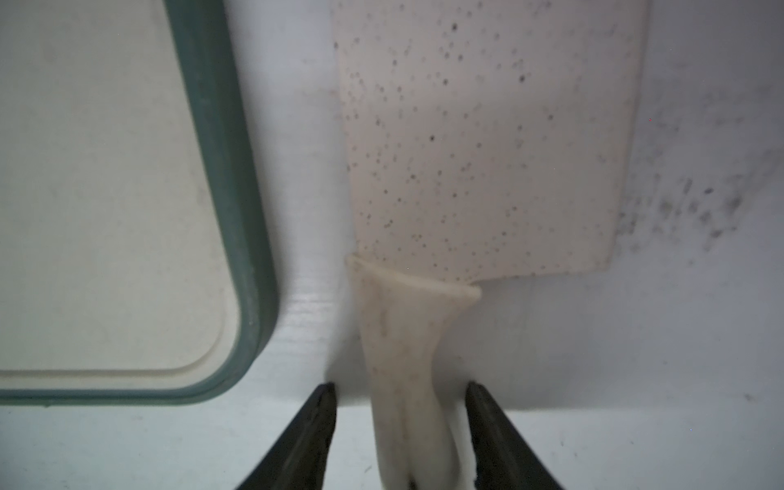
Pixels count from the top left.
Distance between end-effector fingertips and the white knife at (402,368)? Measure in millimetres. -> Distance is 26 mm.
